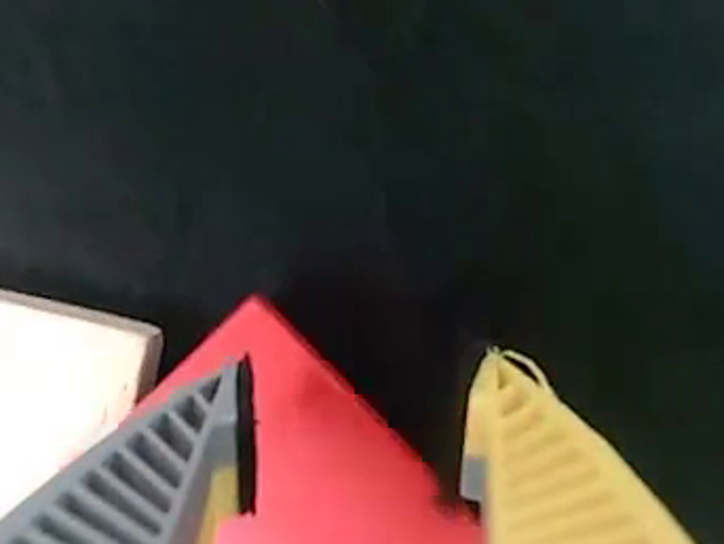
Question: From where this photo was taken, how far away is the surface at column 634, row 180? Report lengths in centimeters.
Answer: 13.6 centimeters

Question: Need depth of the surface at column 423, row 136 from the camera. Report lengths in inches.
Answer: 5.4 inches

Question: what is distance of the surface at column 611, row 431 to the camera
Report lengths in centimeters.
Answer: 14.1 centimeters

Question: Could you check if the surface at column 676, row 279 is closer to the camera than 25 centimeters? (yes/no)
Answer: yes

